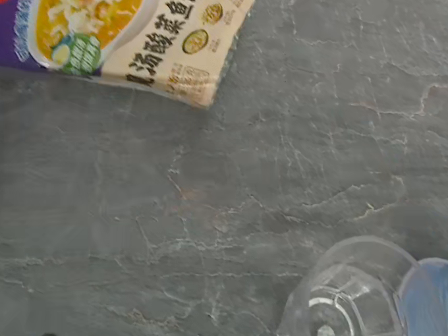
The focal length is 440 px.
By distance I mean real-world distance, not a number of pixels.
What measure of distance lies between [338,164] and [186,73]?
0.147 m

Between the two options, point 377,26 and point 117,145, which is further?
point 377,26

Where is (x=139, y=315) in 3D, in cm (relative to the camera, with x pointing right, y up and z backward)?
(-5.3, -8.7, -31.5)

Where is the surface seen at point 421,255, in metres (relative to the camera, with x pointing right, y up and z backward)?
(0.163, -0.066, -0.358)

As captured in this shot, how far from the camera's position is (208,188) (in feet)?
1.156

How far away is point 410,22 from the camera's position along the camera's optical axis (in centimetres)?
45.2

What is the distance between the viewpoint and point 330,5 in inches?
17.36

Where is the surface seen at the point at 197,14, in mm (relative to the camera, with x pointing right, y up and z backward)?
(-22, 127, -379)

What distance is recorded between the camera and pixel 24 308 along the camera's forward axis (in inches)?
12.13

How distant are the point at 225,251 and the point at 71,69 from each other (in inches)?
6.91

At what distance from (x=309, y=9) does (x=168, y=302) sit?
291mm

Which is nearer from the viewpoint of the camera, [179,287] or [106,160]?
[179,287]

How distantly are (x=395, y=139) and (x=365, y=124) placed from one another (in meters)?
0.030

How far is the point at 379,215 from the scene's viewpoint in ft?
1.198

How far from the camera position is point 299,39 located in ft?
1.374

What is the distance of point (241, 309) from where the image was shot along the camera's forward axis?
0.325m

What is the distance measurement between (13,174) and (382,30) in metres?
0.359

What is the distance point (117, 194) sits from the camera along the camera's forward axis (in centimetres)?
34.1

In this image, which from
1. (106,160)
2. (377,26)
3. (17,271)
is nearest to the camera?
(17,271)

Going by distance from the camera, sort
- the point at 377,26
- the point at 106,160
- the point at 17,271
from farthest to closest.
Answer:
the point at 377,26, the point at 106,160, the point at 17,271

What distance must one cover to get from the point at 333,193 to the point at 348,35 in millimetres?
164

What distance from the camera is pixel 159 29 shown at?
370 millimetres
